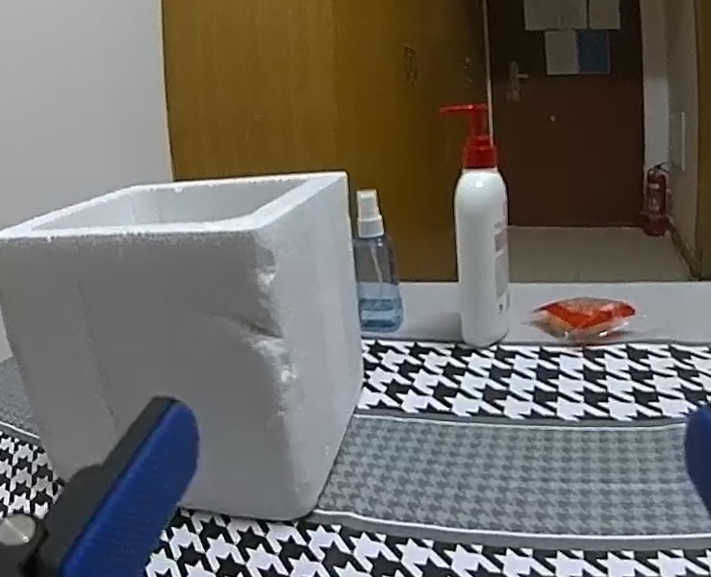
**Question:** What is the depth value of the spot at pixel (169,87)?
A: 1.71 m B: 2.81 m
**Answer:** A: 1.71 m

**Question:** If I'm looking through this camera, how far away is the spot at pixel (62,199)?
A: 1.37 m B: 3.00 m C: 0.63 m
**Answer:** A: 1.37 m

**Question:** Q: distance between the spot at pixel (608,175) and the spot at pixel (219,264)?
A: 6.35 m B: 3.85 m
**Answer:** B: 3.85 m

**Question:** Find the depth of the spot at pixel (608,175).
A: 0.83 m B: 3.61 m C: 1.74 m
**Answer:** B: 3.61 m

